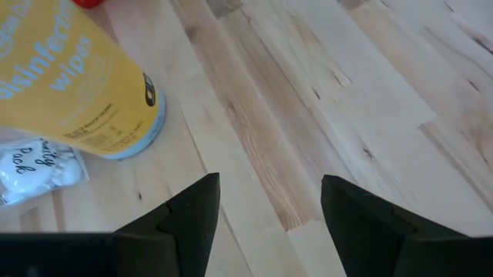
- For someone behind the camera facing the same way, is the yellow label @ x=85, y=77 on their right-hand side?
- no
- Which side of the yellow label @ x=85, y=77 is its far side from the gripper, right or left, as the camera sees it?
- left
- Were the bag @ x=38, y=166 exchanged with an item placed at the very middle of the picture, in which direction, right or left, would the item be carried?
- left
